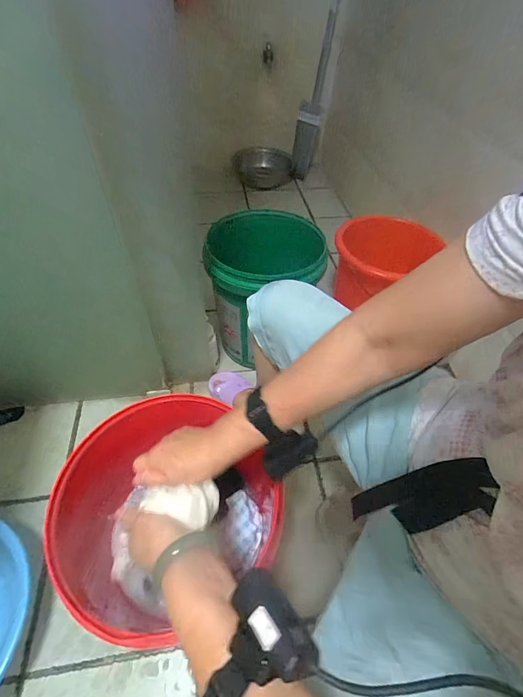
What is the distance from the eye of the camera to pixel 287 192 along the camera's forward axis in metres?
1.739

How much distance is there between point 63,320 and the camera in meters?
0.716

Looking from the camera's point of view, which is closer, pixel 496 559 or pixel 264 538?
pixel 496 559

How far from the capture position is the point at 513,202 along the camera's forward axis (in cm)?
23.0

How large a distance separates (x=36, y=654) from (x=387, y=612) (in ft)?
2.081

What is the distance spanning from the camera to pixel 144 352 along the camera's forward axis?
2.722 feet

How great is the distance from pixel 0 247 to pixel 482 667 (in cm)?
85.8

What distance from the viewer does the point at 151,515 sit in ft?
1.153

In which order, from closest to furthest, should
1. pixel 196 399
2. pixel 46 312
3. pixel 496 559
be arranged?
pixel 496 559
pixel 196 399
pixel 46 312

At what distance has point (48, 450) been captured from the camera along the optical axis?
0.834 m

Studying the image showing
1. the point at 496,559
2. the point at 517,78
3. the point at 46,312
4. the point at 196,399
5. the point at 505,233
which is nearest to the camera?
the point at 505,233

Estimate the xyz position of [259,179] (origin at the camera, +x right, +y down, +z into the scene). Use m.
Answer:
(-0.010, -0.858, 1.675)

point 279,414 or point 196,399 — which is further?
point 196,399

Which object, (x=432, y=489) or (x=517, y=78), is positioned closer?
(x=432, y=489)

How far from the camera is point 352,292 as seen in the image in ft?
3.383

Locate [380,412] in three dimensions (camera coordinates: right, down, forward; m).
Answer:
(0.174, 0.095, 0.484)

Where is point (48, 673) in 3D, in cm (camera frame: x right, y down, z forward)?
(-36.8, 56.1, 57.0)

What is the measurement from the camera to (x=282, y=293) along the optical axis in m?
0.508

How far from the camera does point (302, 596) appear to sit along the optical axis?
0.659 m

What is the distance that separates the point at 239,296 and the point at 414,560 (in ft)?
1.938

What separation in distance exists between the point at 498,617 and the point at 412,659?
3.45 inches

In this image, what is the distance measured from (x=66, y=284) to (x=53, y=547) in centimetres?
48.0

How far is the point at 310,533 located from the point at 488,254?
683 millimetres
